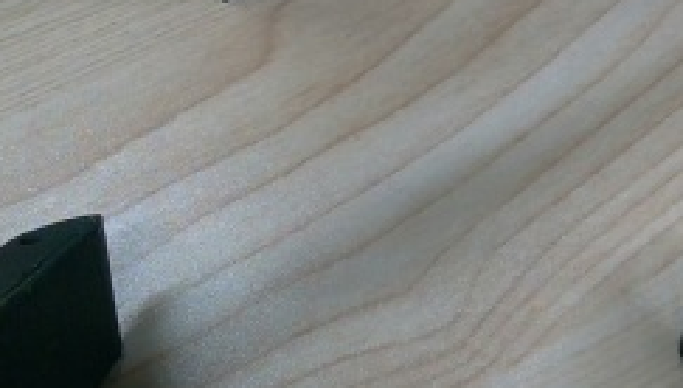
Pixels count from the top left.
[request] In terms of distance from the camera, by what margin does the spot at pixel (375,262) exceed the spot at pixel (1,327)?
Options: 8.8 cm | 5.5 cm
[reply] 5.5 cm
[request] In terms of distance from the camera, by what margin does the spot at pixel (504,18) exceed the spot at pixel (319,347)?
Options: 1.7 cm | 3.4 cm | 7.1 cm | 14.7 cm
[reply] 3.4 cm
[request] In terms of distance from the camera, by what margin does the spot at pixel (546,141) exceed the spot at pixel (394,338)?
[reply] 2.0 cm
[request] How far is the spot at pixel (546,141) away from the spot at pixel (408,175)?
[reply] 3.3 cm
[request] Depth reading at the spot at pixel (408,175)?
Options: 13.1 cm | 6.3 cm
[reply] 13.1 cm
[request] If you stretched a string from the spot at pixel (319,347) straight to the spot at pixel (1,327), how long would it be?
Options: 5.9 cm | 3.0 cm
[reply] 5.9 cm
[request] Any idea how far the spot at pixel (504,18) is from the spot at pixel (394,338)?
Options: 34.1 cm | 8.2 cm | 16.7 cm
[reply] 8.2 cm
